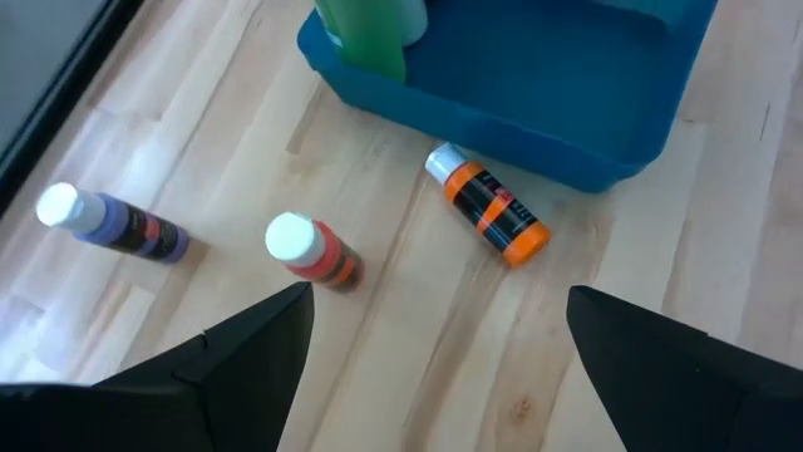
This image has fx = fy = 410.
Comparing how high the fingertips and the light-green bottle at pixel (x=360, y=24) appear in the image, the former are lower.
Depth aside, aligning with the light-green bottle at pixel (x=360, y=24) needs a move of 1.6 in left and 3.6 in up.
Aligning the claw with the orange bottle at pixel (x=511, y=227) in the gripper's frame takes 2.3 in right and 1.3 in down.
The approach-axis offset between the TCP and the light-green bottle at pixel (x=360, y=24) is 7.6 in.
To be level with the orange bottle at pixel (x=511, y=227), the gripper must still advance 6.0 in.
